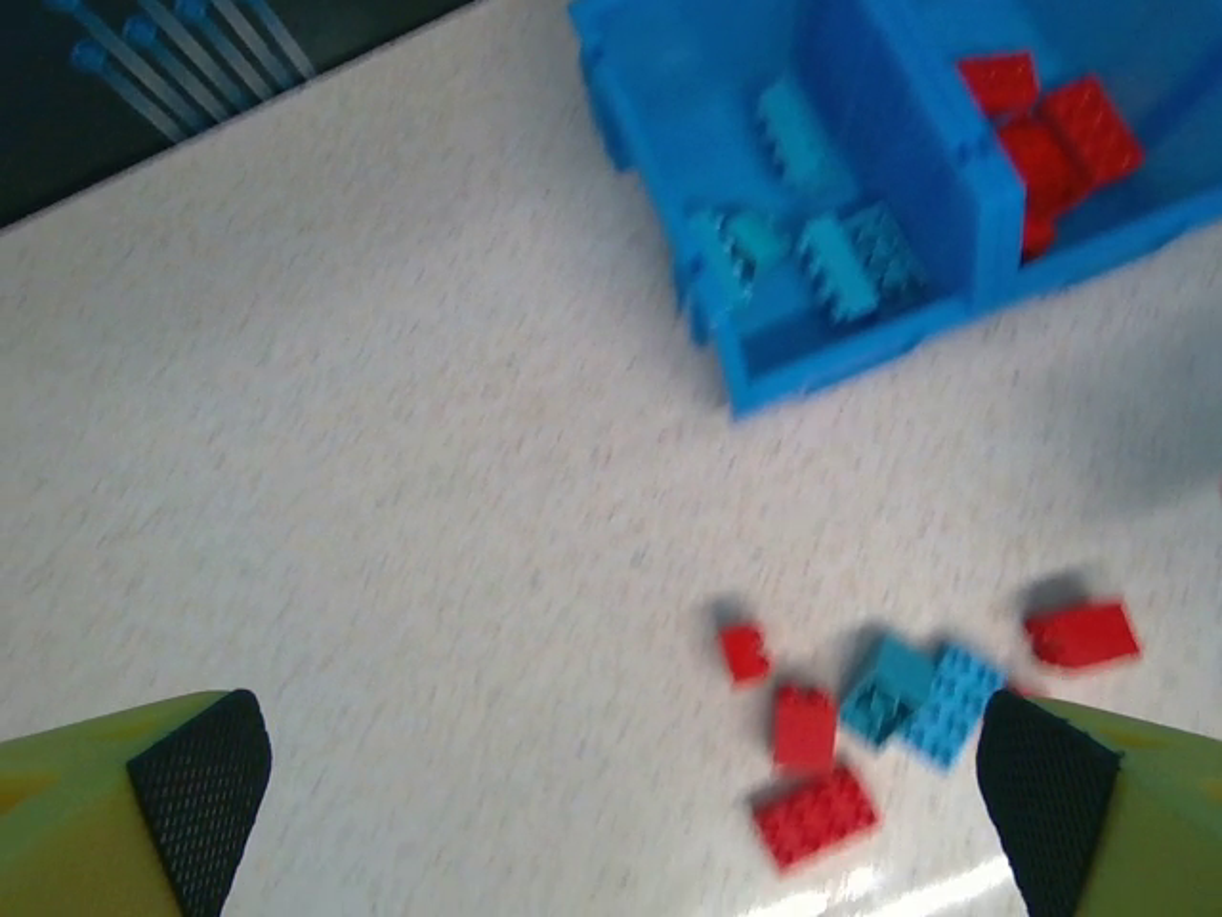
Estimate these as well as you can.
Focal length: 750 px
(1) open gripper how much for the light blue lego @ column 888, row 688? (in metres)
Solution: 0.04 metres.
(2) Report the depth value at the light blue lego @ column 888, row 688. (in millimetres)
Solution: 392 millimetres.
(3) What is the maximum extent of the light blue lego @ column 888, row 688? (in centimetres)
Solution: 6 centimetres.
